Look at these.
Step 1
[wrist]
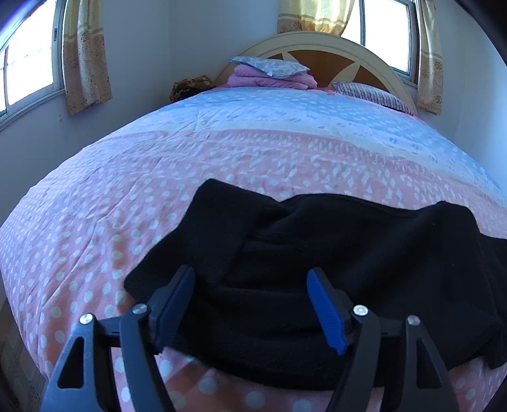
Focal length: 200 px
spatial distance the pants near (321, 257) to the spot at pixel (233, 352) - 0.08 metres.
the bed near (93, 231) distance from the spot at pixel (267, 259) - 0.17 metres.
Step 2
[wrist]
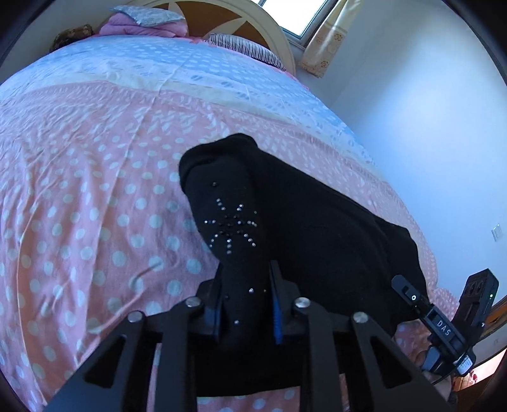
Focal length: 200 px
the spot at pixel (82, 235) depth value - 0.10 metres.
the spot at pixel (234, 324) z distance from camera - 0.08 metres.
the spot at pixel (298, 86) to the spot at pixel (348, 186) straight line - 0.96 metres.
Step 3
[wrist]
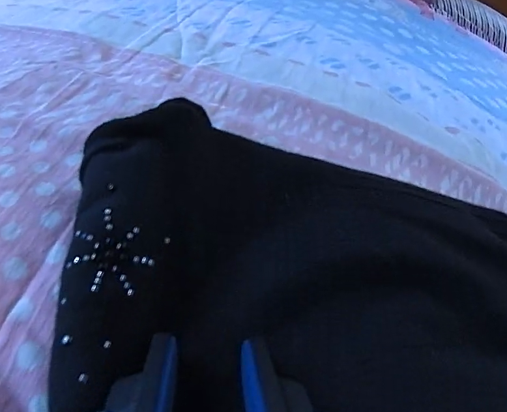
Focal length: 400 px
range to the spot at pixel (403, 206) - 0.18 metres.
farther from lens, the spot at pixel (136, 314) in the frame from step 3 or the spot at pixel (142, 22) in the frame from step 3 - The spot at pixel (142, 22) in the frame from step 3.
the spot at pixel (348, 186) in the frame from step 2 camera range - 0.30 metres.
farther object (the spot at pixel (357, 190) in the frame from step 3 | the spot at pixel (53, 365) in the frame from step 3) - The spot at pixel (357, 190) in the frame from step 3.
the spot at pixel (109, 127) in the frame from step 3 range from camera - 0.16 metres.
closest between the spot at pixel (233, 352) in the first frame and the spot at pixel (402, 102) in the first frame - The spot at pixel (233, 352) in the first frame.
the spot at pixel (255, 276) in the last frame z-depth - 0.14 metres.
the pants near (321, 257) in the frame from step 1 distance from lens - 0.12 metres.
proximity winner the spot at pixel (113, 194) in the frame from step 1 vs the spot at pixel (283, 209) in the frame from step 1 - The spot at pixel (283, 209) in the frame from step 1.
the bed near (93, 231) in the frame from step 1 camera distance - 0.15 metres.
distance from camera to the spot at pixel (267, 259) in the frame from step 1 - 0.12 metres.
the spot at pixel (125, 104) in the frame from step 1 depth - 1.18 metres.
